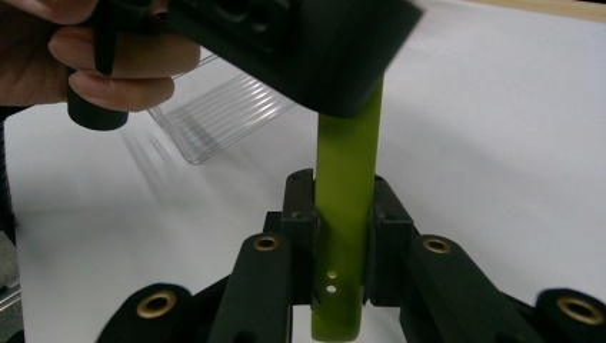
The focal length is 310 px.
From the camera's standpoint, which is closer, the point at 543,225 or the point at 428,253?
the point at 428,253

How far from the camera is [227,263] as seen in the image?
0.186 metres

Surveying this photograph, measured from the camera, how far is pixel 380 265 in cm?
7.7

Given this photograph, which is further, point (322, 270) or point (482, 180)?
point (482, 180)

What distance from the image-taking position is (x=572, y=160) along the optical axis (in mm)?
190

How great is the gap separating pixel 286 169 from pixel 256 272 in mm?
171

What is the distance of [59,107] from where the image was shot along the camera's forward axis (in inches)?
14.74

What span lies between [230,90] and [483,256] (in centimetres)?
26.7

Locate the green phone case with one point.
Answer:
(346, 215)

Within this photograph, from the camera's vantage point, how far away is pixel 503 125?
22.0 centimetres

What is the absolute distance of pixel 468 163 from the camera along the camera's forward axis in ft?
0.667

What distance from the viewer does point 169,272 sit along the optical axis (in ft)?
0.621

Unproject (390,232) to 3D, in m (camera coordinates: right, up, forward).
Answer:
(0.021, -0.015, 0.074)

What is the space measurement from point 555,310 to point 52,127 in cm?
44.2

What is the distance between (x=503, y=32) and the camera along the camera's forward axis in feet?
1.008

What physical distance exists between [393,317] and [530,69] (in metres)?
0.241

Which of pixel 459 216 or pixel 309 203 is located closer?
pixel 309 203

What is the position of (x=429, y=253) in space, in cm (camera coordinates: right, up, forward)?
(2.7, -1.8, 6.6)
